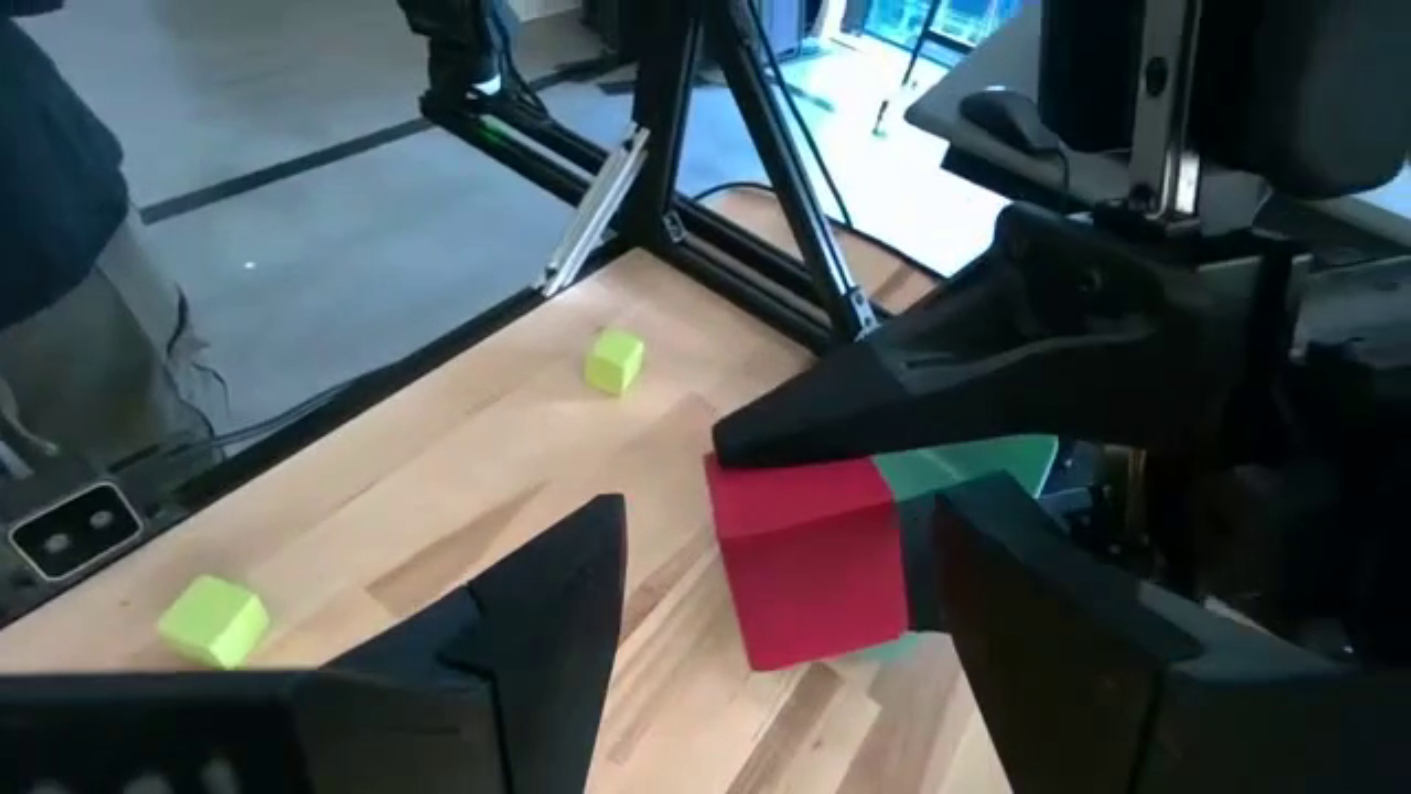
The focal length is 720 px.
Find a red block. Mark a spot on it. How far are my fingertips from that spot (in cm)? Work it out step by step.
Where the fingertips would meet: at (790, 520), depth ≈ 10.9 cm
Red block: at (805, 517), depth ≈ 11.9 cm
Forward = object depth - fingertip depth = 11.9 - 10.9 = 1.0 cm
Right of the fingertips ≈ 0.4 cm
Down from the fingertips ≈ 0.1 cm
Distance = √(forward² + right² + down²) = √(1.0² + 0.4² + 0.1²) = 1.1 cm
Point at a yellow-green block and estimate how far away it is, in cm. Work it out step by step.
Position in the image: (212, 625)
Edge pixels: (181, 597), (252, 650)
Span in the image = √((252 - 181)² + (650 - 597)²) = 89 px
Actual span ≈ 4.0 cm
Distance = focal length × actual span / span in the image = 720 × 4.0 / 89 = 32.4 cm
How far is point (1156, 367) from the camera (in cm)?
12.5
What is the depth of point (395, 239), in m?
1.826
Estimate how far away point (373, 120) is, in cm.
218.9
